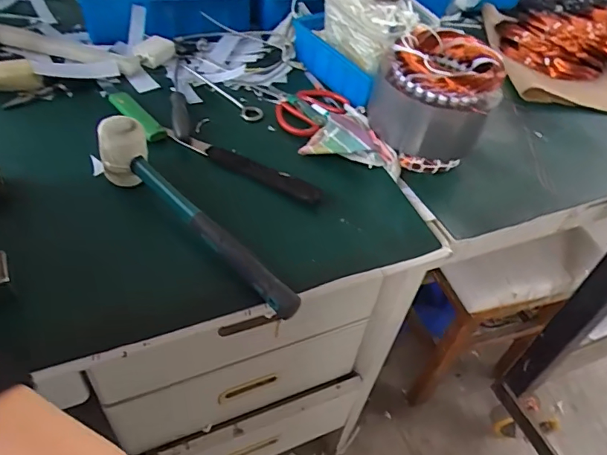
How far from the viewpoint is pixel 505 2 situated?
40.92 inches

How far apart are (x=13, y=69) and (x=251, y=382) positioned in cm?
51.7

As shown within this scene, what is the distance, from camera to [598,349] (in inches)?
42.59

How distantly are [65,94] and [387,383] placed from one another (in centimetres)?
92.7

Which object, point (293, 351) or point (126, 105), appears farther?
point (293, 351)

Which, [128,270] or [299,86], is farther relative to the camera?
[299,86]

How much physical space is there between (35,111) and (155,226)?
8.74 inches

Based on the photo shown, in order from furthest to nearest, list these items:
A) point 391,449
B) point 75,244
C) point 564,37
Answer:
point 391,449 → point 564,37 → point 75,244

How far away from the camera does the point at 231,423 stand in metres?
0.711

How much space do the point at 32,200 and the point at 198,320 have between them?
240 millimetres

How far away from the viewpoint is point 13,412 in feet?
0.810

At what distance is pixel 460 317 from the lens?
90.1 centimetres

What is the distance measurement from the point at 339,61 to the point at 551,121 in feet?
1.165

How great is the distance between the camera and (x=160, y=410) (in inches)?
24.02

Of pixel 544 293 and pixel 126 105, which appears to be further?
pixel 544 293

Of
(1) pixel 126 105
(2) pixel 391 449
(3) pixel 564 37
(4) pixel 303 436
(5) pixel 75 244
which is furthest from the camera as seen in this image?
(2) pixel 391 449

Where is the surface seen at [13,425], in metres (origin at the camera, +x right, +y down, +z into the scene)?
(-0.148, 0.101, 0.241)

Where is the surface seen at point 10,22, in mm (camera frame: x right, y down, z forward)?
(-415, -290, 671)

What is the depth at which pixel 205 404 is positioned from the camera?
2.152 feet

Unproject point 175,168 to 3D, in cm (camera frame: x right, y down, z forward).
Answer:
(-15.5, -7.2, 57.3)

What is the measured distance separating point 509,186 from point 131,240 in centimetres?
47.0

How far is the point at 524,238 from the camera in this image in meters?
0.763

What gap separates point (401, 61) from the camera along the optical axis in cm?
55.0
